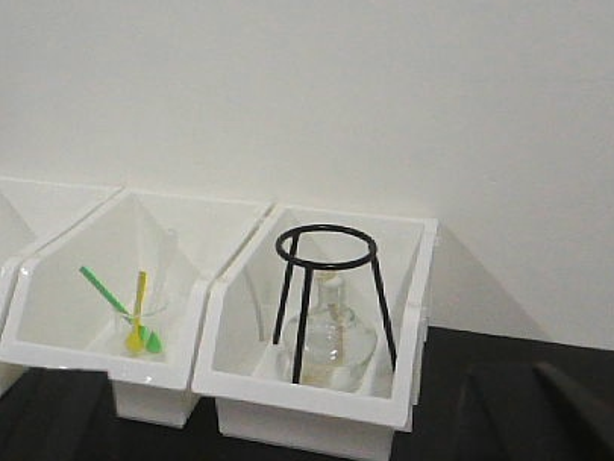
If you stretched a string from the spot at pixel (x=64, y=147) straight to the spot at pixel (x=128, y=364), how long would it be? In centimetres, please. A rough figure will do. about 30 cm
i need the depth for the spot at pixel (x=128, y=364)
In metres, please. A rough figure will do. about 0.55 m
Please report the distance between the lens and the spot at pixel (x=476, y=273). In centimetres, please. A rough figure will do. about 71 cm
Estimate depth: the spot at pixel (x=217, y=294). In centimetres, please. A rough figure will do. about 56 cm
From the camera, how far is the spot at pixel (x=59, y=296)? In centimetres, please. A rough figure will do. about 63 cm
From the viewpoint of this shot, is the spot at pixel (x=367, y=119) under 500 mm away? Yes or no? no
